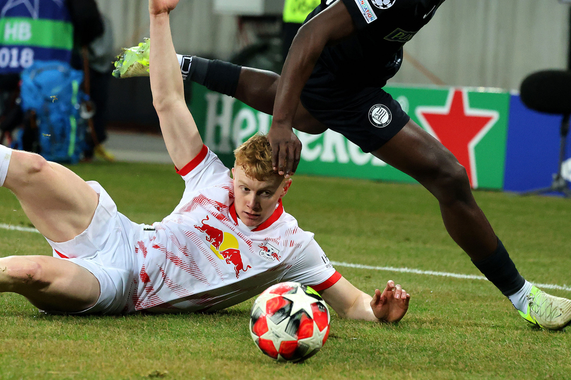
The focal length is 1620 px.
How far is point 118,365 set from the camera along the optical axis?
479 centimetres

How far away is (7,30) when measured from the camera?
19.2 metres

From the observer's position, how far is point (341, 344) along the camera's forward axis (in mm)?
5733

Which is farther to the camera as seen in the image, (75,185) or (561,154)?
(561,154)

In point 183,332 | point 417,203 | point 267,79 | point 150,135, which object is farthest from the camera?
point 150,135

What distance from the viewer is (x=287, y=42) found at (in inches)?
804

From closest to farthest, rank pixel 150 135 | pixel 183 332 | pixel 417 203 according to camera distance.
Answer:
1. pixel 183 332
2. pixel 417 203
3. pixel 150 135

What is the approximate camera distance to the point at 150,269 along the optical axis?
622cm

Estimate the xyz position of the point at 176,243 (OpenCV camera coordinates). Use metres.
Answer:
(-0.42, 0.21, 6.28)

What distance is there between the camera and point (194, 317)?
644 cm

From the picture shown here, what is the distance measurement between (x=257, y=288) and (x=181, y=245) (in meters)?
0.41

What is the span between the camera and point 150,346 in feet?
17.4

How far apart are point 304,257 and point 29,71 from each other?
12941 mm

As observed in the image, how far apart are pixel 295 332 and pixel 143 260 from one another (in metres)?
1.28

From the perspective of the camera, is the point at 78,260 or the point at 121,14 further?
the point at 121,14

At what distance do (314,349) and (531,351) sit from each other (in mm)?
1024

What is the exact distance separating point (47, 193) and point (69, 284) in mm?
341

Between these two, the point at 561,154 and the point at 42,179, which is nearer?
the point at 42,179

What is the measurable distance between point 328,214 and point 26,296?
8.37 m

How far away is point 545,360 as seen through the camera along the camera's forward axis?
18.3 feet

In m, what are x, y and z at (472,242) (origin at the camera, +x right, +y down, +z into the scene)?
(0.79, 0.22, 6.79)

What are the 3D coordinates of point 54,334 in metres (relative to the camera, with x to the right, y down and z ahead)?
(-0.78, 0.49, 5.47)

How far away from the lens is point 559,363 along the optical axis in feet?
18.0
